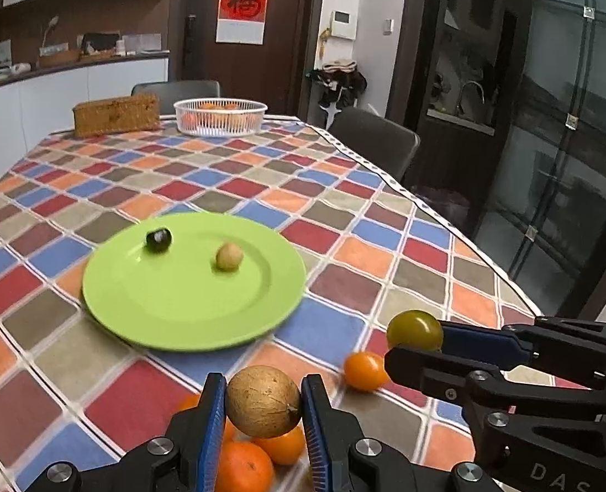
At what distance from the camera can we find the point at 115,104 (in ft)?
2.586

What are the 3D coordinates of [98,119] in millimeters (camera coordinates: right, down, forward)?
(-554, -380, 783)

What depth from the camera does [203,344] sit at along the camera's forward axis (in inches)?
9.22

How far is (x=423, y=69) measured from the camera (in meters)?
1.755

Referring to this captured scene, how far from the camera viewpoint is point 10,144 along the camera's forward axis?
48.60 inches

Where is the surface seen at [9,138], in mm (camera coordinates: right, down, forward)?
(-1483, -650, 1217)

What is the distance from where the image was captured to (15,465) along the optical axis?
0.127 metres

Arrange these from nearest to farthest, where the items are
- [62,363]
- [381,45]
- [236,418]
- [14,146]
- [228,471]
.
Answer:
[236,418] < [228,471] < [62,363] < [14,146] < [381,45]

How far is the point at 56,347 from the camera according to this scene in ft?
0.725

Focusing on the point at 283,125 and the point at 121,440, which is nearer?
the point at 121,440

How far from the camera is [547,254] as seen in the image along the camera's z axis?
111.8cm

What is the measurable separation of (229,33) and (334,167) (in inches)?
76.07

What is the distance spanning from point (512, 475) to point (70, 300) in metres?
0.352

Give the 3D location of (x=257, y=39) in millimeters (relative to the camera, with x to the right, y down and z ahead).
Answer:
(-272, -1500, 2107)

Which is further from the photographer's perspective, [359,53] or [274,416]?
[359,53]

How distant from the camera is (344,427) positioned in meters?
0.086

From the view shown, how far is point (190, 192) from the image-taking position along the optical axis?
51.1 centimetres

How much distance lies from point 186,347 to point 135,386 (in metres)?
0.050

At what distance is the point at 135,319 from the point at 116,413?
8.4cm

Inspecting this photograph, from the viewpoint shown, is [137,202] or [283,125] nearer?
[137,202]

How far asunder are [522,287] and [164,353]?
145.5cm

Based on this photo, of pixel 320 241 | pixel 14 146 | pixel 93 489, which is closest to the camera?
pixel 93 489

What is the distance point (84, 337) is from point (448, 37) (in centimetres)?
298.6
